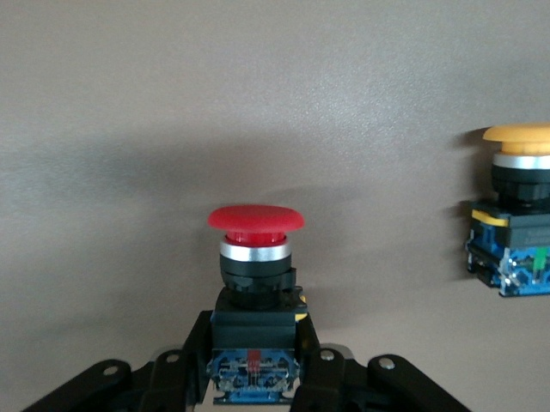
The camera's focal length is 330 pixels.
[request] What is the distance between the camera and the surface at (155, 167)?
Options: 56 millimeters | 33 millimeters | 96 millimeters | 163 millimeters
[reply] 163 millimeters
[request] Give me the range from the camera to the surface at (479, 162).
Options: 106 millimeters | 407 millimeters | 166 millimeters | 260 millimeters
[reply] 166 millimeters
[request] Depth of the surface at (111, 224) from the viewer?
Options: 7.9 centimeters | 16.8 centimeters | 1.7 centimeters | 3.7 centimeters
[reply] 16.8 centimeters
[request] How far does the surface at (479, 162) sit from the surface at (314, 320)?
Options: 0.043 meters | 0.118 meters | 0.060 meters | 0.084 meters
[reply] 0.118 meters
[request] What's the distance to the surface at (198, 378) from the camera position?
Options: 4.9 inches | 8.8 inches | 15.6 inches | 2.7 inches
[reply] 4.9 inches
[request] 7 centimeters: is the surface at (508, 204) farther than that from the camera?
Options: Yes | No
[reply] Yes
